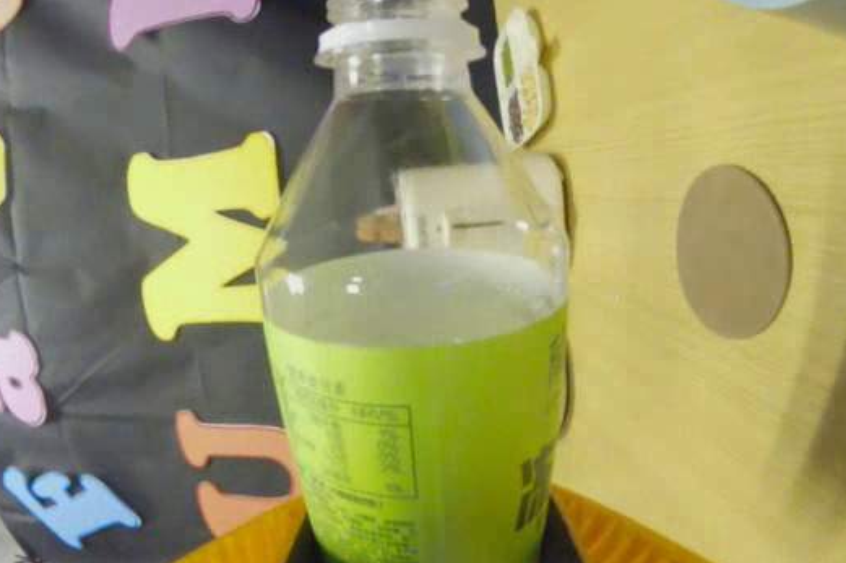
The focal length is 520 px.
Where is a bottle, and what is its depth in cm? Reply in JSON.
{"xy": [414, 255], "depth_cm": 8.7}
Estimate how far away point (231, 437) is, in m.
0.85
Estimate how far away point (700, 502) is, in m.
0.33
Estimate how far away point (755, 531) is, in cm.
24.9
